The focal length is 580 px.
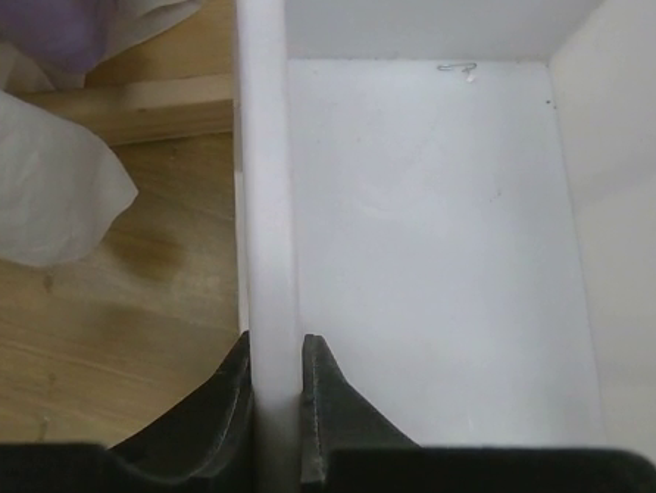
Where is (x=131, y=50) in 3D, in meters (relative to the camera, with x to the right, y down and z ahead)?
(-0.126, -0.125, 0.371)

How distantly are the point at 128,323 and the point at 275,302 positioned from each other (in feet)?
0.857

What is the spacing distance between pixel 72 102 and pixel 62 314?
0.413 ft

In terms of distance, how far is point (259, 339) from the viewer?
114mm

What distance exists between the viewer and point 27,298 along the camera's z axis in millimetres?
343

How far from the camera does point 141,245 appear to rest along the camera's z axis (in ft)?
1.176

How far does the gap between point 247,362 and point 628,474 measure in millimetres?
93

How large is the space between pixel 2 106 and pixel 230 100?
7.29 inches

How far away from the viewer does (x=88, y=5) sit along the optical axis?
0.806ft

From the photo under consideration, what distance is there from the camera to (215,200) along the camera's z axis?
0.370 m

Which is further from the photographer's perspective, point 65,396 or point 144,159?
point 144,159

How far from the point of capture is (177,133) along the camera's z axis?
359mm

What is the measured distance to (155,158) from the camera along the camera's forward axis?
368mm

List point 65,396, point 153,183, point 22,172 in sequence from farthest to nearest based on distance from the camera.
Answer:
point 153,183 > point 65,396 > point 22,172

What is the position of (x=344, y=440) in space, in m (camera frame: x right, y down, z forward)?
(0.002, 0.027, 0.080)

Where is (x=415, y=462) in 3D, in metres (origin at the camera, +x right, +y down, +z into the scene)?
(0.005, 0.013, 0.033)

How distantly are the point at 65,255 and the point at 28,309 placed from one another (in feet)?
0.480

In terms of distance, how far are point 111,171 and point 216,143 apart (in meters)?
0.148

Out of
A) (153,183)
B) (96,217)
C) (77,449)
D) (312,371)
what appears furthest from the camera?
(153,183)

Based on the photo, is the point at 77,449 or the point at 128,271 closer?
the point at 77,449

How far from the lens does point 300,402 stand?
3.88 inches

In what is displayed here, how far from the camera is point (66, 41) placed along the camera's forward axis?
24.3cm
